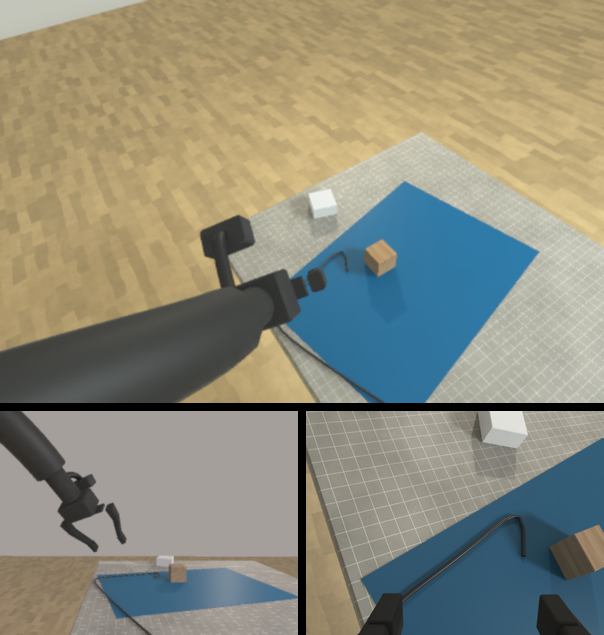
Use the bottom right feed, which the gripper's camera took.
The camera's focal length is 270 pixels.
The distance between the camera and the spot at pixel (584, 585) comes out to 271 millimeters.
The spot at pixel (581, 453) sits 357 millimeters from the camera.
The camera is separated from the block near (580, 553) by 243 millimeters.
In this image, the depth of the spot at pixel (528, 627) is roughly 232 millimeters.
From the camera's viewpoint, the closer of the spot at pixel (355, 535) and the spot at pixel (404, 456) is the spot at pixel (355, 535).
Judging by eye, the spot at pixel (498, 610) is 229 millimeters from the camera.
